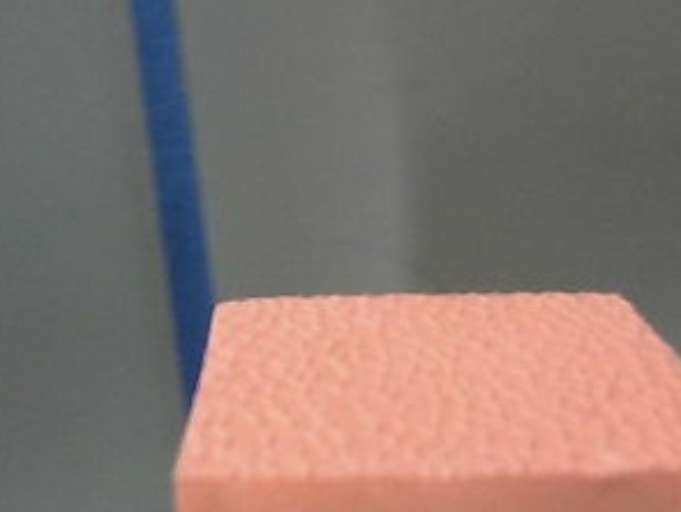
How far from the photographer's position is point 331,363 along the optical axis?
13.1 cm

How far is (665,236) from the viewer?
231mm

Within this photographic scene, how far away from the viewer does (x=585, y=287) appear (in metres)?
0.23

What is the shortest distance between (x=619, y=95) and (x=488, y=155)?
0.101 ft

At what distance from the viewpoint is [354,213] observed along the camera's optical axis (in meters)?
0.23

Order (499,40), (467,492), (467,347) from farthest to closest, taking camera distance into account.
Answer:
(499,40), (467,347), (467,492)

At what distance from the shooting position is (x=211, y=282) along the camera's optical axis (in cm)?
23.8

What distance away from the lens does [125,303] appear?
23.9cm

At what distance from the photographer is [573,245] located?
232 mm

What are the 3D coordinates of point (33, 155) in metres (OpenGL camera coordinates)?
(-0.068, 0.022, -0.236)

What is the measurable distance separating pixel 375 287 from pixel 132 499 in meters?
0.07

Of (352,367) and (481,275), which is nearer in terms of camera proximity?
(352,367)

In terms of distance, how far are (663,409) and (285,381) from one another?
0.05 m

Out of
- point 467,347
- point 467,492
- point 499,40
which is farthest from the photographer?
point 499,40

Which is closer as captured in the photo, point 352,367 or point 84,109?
point 352,367

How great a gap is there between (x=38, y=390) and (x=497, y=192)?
0.11 meters

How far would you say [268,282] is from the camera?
0.24 m

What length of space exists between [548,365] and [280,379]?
3.2cm

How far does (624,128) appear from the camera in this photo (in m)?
0.23

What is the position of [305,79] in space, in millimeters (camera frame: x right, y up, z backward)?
(-7, 38, -231)

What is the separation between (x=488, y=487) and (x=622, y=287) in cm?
13.3

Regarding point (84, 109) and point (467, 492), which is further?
point (84, 109)

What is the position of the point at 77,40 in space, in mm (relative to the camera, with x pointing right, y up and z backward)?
(-57, 47, -233)
